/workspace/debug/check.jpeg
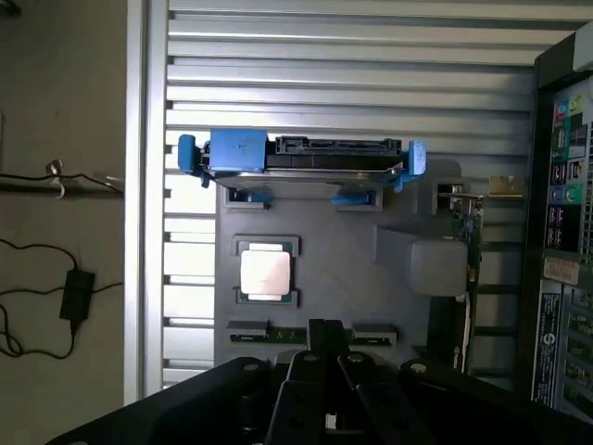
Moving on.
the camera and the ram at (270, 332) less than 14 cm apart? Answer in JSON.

{"result": false}

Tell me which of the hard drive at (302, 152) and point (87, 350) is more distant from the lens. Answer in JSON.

{"result": "point (87, 350)"}

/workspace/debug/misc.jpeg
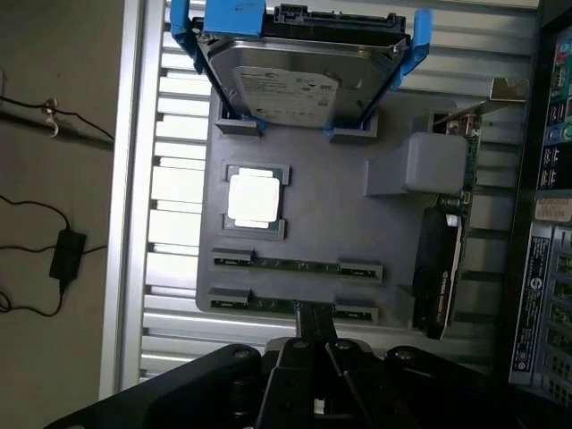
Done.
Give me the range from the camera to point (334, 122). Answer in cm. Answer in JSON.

{"result_cm": 28.3}

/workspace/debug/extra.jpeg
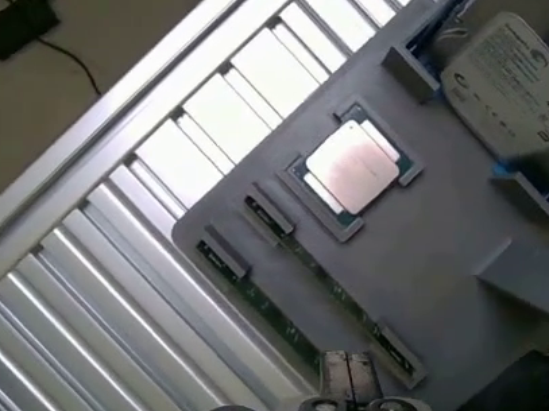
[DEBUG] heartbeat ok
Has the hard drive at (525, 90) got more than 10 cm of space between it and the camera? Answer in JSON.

{"result": true}

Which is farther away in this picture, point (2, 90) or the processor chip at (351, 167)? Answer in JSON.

{"result": "point (2, 90)"}

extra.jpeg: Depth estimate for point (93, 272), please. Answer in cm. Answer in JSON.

{"result_cm": 32.8}

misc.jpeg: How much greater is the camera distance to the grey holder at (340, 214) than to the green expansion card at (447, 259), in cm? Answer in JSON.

{"result_cm": 7.1}

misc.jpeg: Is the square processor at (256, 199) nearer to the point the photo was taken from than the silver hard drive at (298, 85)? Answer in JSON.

{"result": false}

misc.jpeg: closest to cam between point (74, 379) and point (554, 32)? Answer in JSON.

{"result": "point (554, 32)"}

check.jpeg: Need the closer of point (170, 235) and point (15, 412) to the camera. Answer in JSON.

{"result": "point (170, 235)"}

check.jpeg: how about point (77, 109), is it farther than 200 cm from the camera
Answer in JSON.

{"result": false}

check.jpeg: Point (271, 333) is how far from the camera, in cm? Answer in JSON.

{"result_cm": 31.7}

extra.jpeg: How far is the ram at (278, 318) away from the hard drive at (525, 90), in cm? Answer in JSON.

{"result_cm": 18.1}

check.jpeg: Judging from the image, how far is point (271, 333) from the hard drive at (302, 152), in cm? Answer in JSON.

{"result_cm": 19.3}

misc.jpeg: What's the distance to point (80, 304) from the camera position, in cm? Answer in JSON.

{"result_cm": 118.8}

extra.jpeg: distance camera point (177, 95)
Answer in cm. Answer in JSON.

{"result_cm": 32.2}

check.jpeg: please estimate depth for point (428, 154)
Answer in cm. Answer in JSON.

{"result_cm": 32.9}

